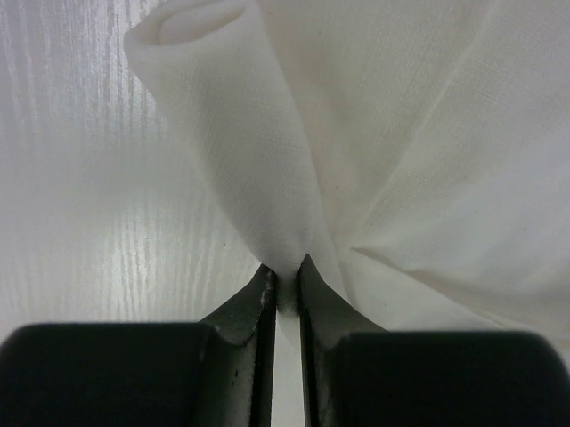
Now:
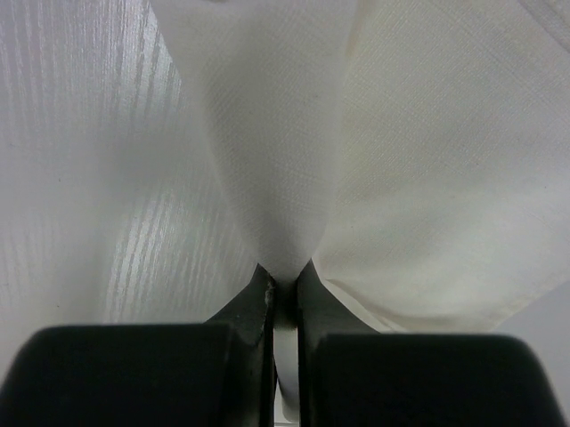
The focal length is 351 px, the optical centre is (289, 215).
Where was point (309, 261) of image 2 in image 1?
moved
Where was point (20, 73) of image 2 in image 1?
out of view
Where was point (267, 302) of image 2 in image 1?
on the gripper
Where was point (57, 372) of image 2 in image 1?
on the gripper
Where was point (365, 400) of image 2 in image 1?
on the gripper
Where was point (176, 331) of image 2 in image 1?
on the gripper
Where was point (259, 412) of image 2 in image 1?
on the gripper
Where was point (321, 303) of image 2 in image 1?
on the gripper
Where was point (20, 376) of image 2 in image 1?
on the gripper
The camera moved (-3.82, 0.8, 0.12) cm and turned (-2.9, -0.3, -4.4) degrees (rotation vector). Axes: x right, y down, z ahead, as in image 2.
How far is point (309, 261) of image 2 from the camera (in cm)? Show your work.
In image 1: it moved, so can't triangulate
Depth by eye ~ 13.7 cm
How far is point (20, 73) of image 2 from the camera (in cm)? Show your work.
In image 1: out of view, so can't triangulate
Depth by eye ~ 11.2 cm
